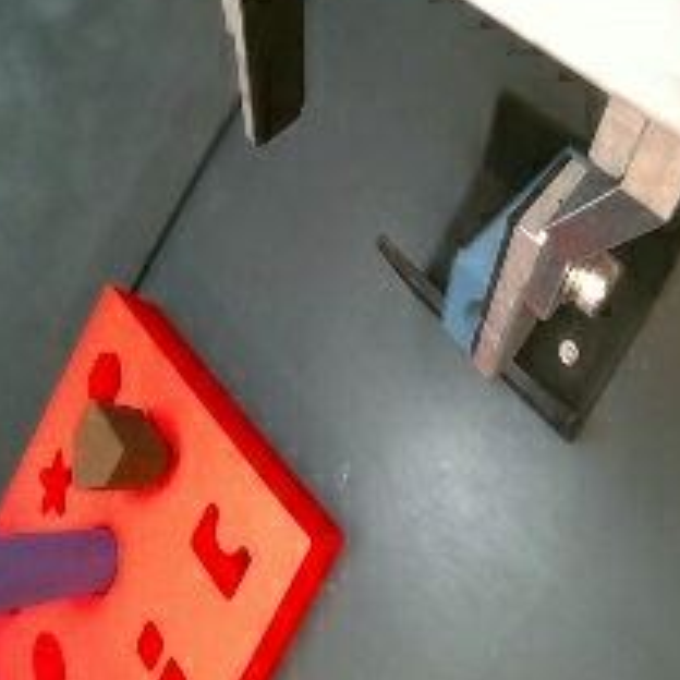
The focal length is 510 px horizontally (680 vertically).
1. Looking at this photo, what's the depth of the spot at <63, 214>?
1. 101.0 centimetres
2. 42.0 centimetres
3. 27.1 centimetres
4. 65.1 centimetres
2.
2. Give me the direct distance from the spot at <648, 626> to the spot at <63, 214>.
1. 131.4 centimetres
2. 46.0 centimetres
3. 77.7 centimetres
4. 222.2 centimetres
2.
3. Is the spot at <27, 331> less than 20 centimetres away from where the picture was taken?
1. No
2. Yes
1.
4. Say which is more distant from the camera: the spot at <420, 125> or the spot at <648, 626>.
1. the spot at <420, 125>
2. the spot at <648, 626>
1.
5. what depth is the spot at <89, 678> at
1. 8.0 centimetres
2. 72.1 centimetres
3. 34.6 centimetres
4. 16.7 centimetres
3.
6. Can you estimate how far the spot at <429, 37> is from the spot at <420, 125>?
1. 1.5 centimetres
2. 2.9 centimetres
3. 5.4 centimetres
3.
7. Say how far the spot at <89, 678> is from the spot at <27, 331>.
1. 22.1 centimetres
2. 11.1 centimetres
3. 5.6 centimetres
1.
